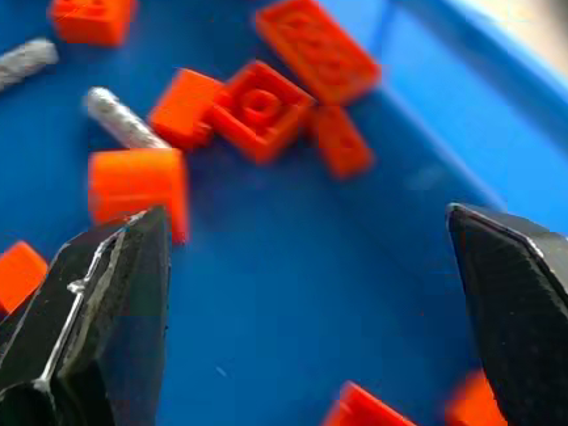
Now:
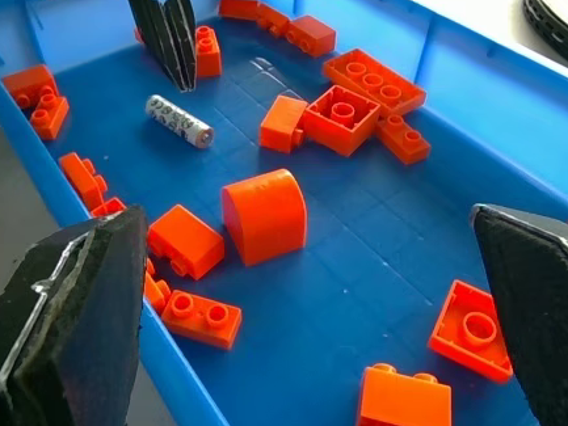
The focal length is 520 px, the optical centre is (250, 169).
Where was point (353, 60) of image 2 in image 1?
[297, 11]
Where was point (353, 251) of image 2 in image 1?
[244, 309]
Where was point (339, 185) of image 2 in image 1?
[245, 206]
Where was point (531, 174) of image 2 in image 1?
[500, 204]
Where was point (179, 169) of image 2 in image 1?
[46, 171]
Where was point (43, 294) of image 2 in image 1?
on the gripper
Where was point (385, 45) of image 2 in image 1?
out of view
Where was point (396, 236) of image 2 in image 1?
[303, 291]
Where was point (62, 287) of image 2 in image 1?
on the gripper
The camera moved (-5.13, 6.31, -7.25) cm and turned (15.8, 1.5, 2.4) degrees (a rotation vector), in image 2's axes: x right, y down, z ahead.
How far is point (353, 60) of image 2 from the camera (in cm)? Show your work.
In image 1: (297, 11)
Lens distortion: small
With the camera's turn undone = (297, 11) rotated by (-15.8, -1.5, -2.4) degrees = (278, 158)
Shift in y = 158 − 60 = 98 px
Pixels from centre = 158 − 169 = -11 px
Depth = (focal length × move down − pixels from centre × move ahead) ÷ shift = (520 × 6.31 − (-11) × (-7.25)) ÷ 98 = (3281.2 − 79.75) ÷ 98 = 3201.45 ÷ 98 = 32.7 cm
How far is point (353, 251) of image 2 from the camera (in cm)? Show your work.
In image 1: (244, 309)
Lens distortion: small
With the camera's turn undone = (244, 309) rotated by (-15.8, -1.5, -2.4) degrees = (239, 480)
Shift in y = 480 − 251 = 229 px
Pixels from centre = 480 − 169 = 311 px
Depth = (focal length × move down − pixels from centre × move ahead) ÷ shift = (520 × 6.31 − 311 × (-7.25)) ÷ 229 = (3281.2 − (-2254.75)) ÷ 229 = 5535.95 ÷ 229 = 24.2 cm
